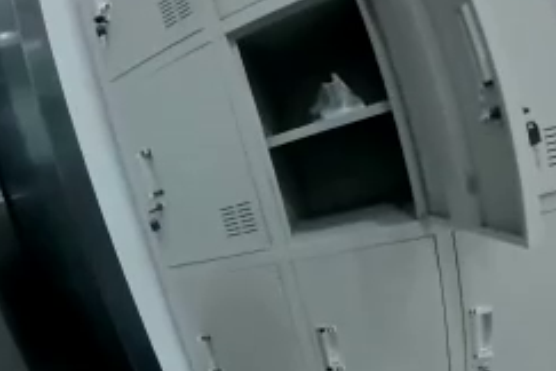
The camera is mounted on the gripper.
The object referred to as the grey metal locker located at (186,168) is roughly 43.4 centimetres long.
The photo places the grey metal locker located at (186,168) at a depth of 72.0 centimetres.
